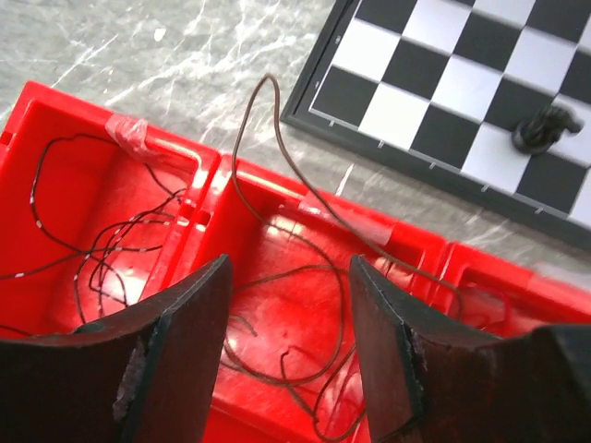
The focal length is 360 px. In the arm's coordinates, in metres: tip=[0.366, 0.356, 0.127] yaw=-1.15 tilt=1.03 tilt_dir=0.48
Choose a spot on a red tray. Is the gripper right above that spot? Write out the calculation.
Red tray: pixel (95, 185)
Where the gripper would land: (312, 268)
Gap right in the picture ~ -0.160 m
Gap up in the picture ~ 0.061 m
Picture right, in the arm's axes = (cos(yaw), sin(yaw)) = (cos(-1.15), sin(-1.15)) = (0.408, -0.913)
Picture up, in the arm's axes = (-sin(yaw), cos(yaw)) = (0.913, 0.408)
Move = gap right * picture right + gap up * picture up = -0.160 * (0.408, -0.913) + 0.061 * (0.913, 0.408) = (-0.010, 0.171) m
New position = tip + move = (0.366, 0.356) + (-0.010, 0.171) = (0.356, 0.527) m
Length of the move = sqrt((-0.010)**2 + 0.171**2) = 0.171 m
Lined up (within 0.02 m)? 0.171 >= 0.02, so no
